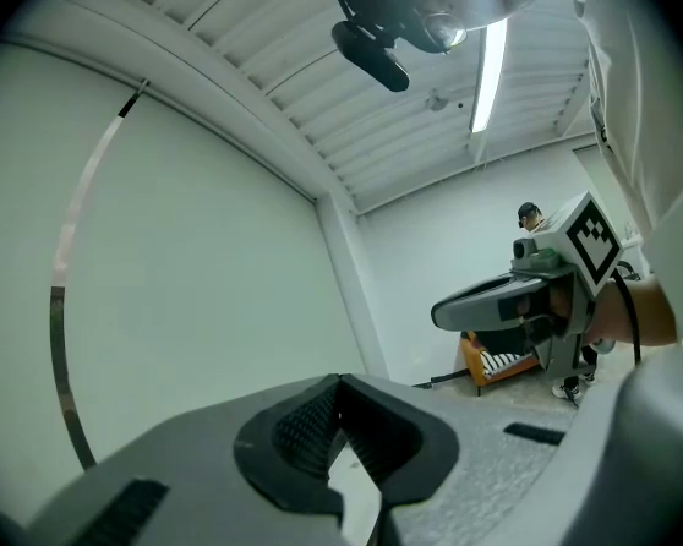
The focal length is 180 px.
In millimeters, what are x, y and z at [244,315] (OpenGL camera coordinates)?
(-439, -188, -758)

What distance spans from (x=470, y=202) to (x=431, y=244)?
0.938 meters

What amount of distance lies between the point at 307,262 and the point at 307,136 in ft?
4.238

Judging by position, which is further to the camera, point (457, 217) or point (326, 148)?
point (457, 217)

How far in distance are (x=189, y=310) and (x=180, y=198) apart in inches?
19.72

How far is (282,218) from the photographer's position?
136.7cm

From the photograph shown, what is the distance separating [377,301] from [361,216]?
5.172 feet

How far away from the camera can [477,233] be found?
237.9 cm

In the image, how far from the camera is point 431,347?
2.403 metres

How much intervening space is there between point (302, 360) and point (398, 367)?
144.3 cm

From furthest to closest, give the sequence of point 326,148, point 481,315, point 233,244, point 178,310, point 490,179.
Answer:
point 490,179 → point 326,148 → point 233,244 → point 178,310 → point 481,315

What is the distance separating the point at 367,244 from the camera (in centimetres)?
293.2

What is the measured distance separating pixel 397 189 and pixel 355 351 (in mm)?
2394

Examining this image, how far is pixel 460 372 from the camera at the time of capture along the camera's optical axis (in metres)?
2.175

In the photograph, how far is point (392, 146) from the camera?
2.018 metres

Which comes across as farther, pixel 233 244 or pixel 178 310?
pixel 233 244

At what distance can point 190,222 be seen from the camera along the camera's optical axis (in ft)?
2.140

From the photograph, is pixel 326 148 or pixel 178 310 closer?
pixel 178 310

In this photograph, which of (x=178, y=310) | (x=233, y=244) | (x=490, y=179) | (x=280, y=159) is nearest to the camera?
(x=178, y=310)

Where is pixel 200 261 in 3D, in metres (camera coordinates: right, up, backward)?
(-0.580, 0.055, -0.646)

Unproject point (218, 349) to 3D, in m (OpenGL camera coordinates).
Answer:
(-0.464, -0.286, -0.582)

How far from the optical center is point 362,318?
1.724 metres

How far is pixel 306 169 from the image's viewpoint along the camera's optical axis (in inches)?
63.26
